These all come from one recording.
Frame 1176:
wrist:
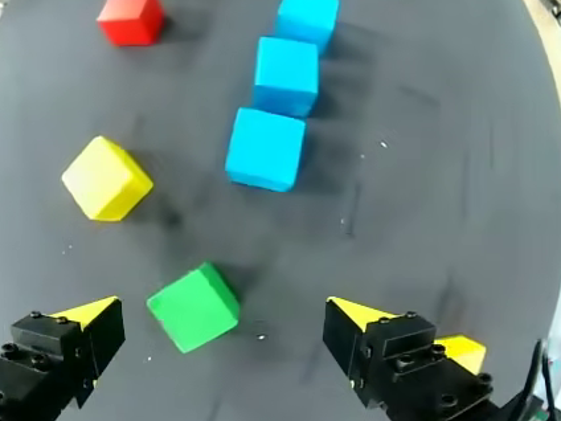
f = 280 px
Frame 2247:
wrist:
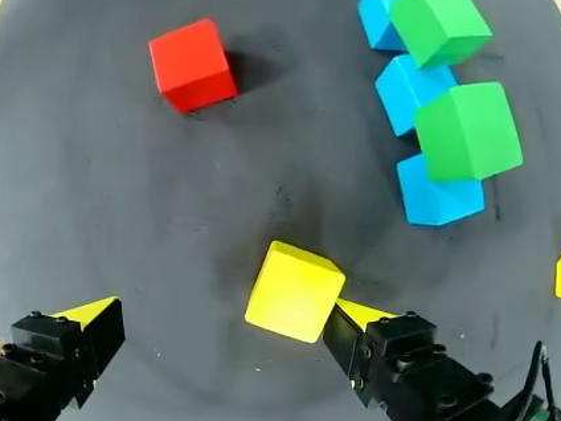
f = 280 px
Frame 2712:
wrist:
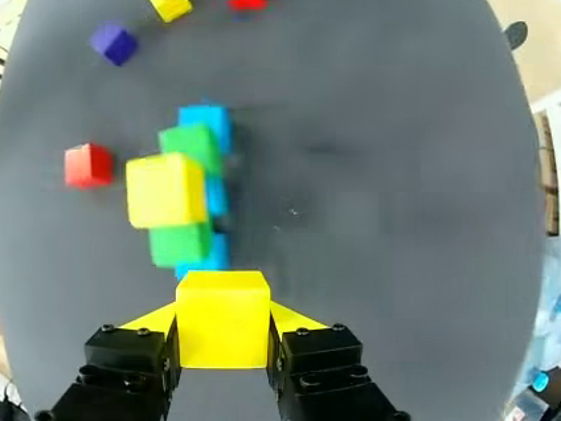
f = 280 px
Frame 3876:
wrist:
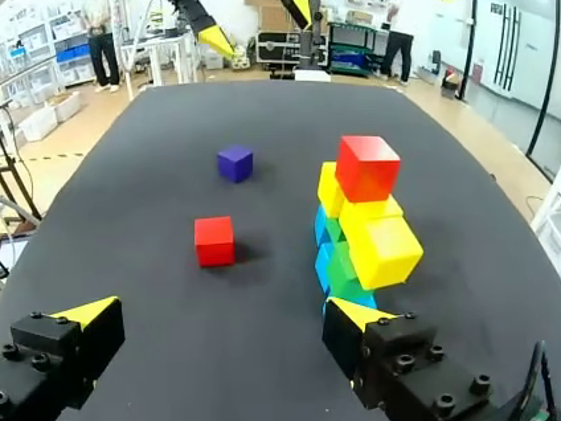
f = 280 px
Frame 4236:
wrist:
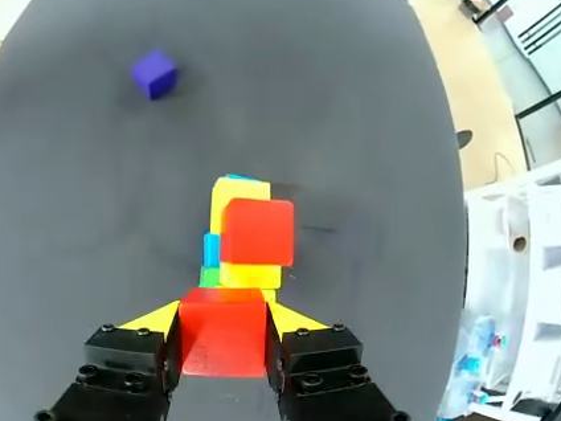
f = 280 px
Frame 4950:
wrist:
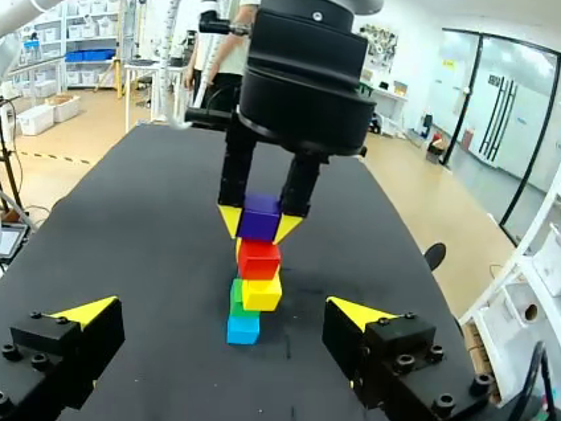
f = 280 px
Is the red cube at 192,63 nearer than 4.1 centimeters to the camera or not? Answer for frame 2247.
no
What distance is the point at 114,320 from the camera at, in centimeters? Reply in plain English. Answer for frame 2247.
The distance between the lens and the point at 114,320 is 8.5 centimeters.
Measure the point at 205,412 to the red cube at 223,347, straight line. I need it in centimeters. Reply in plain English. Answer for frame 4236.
As the crow flies, the point at 205,412 to the red cube at 223,347 is 18.4 centimeters.
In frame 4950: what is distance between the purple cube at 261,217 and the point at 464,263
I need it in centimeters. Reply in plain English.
In the real scene, the purple cube at 261,217 and the point at 464,263 are separated by 227.2 centimeters, point to point.
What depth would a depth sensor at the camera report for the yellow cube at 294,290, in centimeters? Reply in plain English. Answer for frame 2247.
From where the picture was taken, the yellow cube at 294,290 is about 9.8 centimeters away.
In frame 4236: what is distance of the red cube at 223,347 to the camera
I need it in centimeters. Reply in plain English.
From where the picture was taken, the red cube at 223,347 is about 8.6 centimeters away.
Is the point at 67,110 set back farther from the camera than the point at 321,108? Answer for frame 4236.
no
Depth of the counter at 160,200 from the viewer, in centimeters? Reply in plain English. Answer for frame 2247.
The range from the camera to the counter at 160,200 is 12.8 centimeters.
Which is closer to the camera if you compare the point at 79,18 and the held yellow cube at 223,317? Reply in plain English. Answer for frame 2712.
In the depth comparison of the point at 79,18 and the held yellow cube at 223,317, the closer one is the held yellow cube at 223,317.
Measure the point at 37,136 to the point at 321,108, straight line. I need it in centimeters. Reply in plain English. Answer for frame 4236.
The point at 321,108 lies at a distance from the point at 37,136 of about 29.7 centimeters.
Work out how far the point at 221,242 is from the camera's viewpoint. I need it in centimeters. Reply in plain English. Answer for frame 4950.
The range from the camera to the point at 221,242 is 40.4 centimeters.
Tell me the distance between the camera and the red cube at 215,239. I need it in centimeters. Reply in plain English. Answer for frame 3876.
Measured from the camera, the red cube at 215,239 is 21.5 centimeters away.
